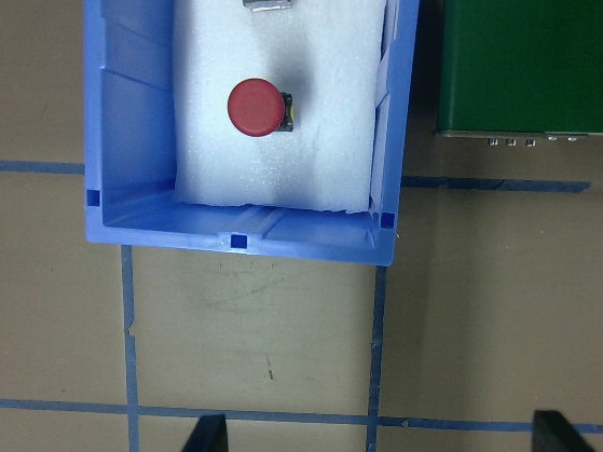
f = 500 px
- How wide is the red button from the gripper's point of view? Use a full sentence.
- Edge to edge, the red button spans 1.5 in.
